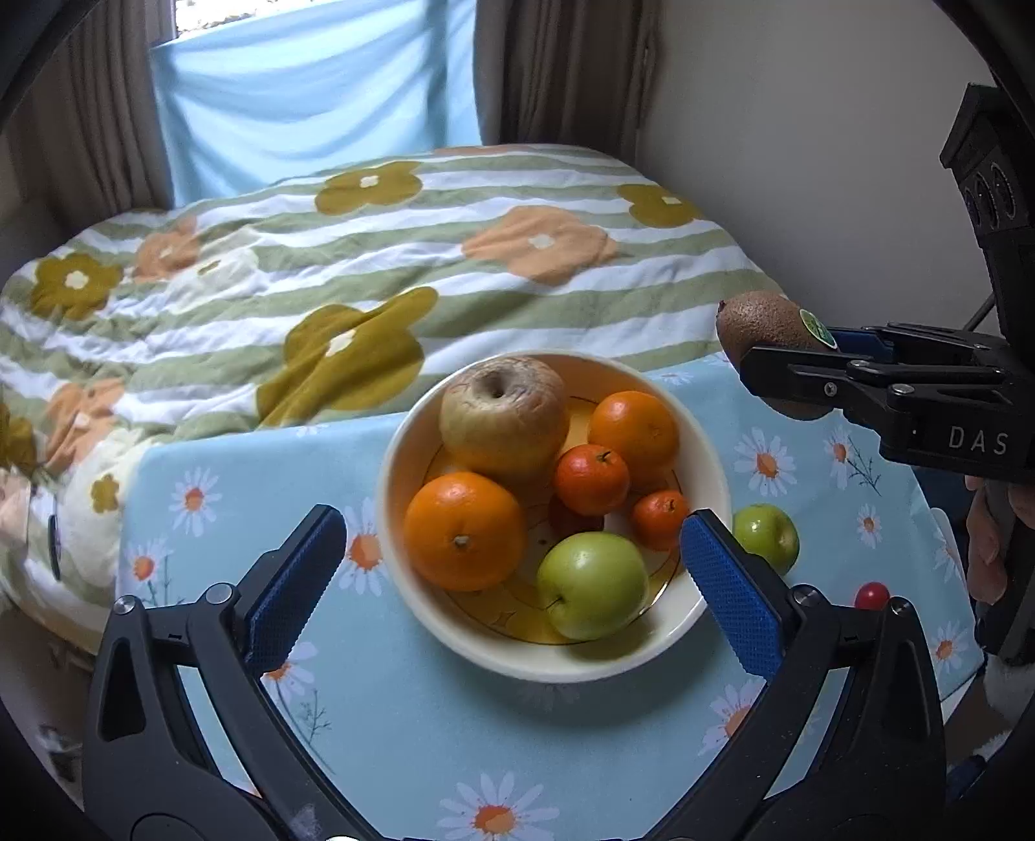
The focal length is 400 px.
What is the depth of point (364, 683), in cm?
16.3
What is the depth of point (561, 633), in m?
0.165
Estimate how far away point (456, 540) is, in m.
0.165
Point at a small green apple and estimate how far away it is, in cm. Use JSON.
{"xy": [590, 579], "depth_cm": 15.6}
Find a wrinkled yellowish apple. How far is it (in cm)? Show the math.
Location: (504, 410)
Endpoints: (439, 418), (568, 418)
Span in pixels = 568 − 439 = 129 px
True span ≈ 6.7 cm
Distance from the camera = focal length × true span ÷ span in pixels = 400 × 6.7 ÷ 129 = 20.8 cm
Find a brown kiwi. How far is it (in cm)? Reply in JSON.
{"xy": [749, 319], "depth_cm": 13.1}
